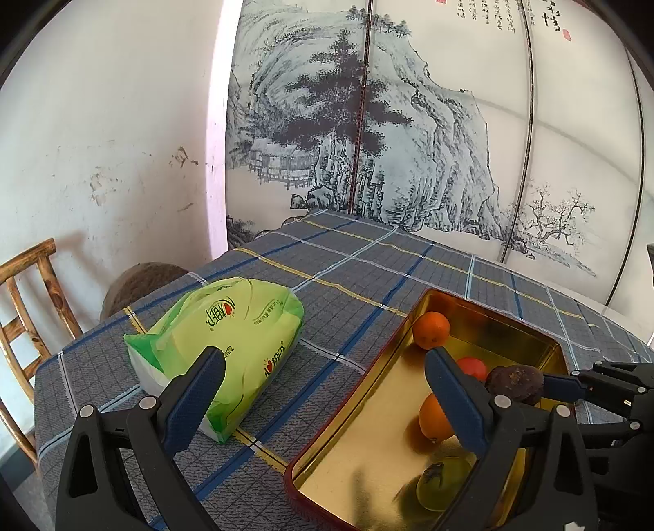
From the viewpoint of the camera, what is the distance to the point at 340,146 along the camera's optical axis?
2.171 ft

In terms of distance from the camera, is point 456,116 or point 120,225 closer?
point 456,116

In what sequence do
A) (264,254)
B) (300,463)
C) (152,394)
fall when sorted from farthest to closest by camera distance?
1. (264,254)
2. (152,394)
3. (300,463)

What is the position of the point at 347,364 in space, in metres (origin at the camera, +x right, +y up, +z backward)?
(0.020, -0.079, -0.218)

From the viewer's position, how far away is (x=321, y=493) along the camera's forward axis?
4.46 inches

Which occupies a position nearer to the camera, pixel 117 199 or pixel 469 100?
pixel 469 100

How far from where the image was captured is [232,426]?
5.42 inches

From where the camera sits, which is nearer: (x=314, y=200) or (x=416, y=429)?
(x=416, y=429)

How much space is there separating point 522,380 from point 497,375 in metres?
0.042

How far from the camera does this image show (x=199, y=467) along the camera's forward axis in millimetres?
114

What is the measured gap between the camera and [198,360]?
0.291 feet

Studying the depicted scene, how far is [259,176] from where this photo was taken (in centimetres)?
79.5

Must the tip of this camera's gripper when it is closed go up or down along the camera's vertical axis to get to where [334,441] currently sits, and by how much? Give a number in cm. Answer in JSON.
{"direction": "down", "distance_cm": 7.9}

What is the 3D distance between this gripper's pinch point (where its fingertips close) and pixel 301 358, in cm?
10.0

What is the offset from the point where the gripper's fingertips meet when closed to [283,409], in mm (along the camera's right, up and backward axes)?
(-32, -65, -39)

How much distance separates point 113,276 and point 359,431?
85.2cm

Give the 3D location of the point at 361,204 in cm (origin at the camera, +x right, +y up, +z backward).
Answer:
(10.8, 21.7, -72.3)

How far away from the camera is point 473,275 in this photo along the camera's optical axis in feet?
1.399

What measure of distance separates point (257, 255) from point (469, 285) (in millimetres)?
364

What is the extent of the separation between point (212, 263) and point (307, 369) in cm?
24.2

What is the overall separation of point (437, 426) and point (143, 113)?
3.175ft

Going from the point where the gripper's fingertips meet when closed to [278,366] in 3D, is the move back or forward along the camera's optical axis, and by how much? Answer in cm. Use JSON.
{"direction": "forward", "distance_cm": 5.3}

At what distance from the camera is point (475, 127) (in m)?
0.505

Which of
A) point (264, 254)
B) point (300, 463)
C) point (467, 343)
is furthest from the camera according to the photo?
point (264, 254)

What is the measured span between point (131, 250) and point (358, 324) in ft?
2.606

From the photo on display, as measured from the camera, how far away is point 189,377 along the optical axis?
0.259 feet

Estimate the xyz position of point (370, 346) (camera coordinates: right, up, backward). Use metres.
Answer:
(0.044, -0.068, -0.242)
